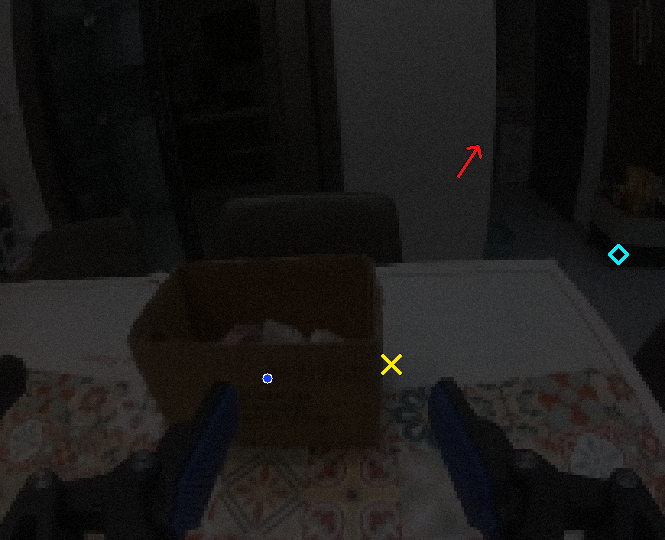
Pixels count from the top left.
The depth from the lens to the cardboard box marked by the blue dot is 30.4 cm.
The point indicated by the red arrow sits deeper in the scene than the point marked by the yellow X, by 82.2 cm.
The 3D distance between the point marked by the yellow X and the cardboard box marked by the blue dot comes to 20.7 cm.
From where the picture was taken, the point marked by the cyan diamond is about 184.2 cm away.
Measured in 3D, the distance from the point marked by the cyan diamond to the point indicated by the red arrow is 141.3 cm.
